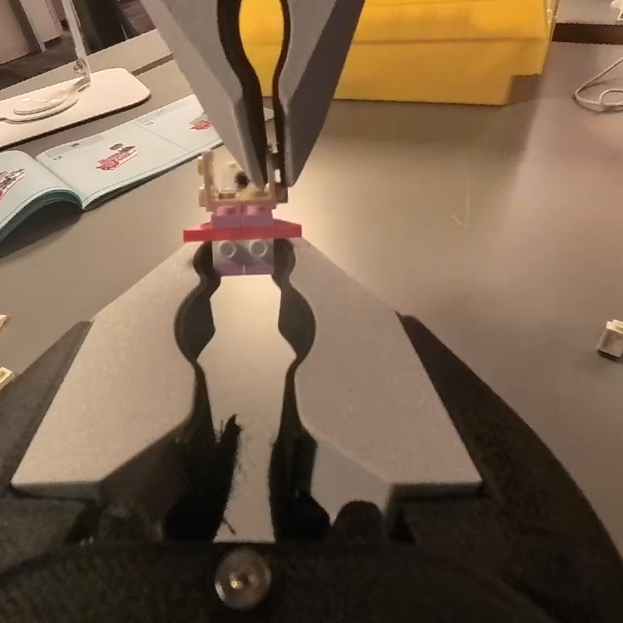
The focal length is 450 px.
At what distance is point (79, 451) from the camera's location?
65 millimetres

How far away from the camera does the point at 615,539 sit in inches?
6.30

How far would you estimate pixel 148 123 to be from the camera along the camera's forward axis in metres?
0.410

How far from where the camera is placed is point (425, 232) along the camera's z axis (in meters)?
0.268

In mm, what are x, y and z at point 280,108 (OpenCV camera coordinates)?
(-8, -48, 101)

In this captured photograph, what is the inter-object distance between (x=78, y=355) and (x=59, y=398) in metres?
0.010

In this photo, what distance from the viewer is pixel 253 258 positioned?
0.383 feet

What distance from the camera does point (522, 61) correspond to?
13.30 inches

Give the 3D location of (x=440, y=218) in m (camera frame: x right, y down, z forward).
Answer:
(0.072, -0.057, 0.276)

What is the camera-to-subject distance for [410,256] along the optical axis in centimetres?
25.4

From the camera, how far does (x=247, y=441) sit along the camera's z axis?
18.4cm

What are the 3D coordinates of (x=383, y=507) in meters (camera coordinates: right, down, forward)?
(0.009, 0.026, 0.068)

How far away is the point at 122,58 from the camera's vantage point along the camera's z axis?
592 millimetres
